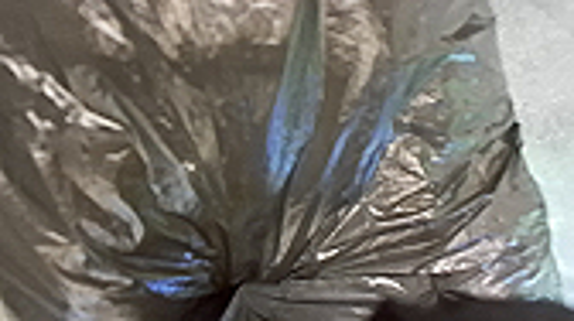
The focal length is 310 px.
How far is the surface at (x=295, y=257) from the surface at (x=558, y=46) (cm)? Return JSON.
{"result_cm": 79.2}

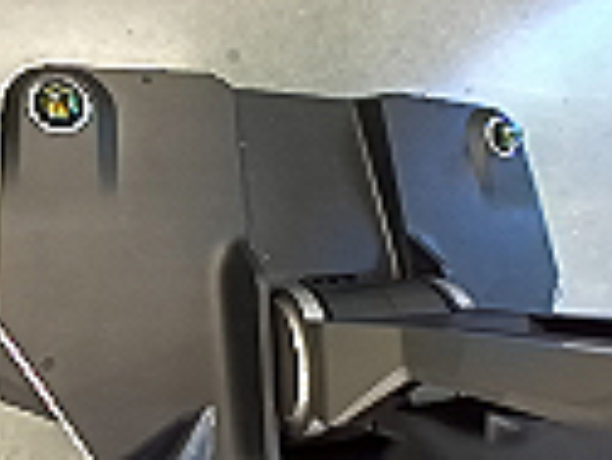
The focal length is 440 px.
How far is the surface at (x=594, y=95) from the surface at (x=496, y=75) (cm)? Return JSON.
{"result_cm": 31.5}

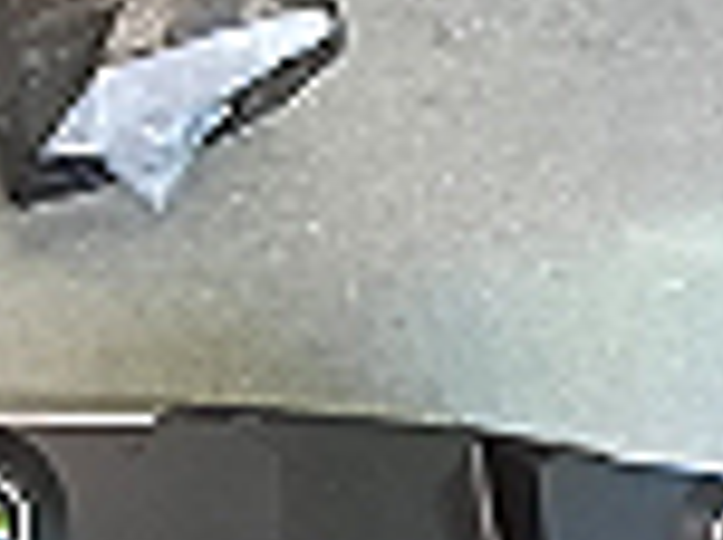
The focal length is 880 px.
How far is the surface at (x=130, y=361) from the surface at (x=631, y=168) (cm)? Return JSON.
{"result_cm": 69.9}

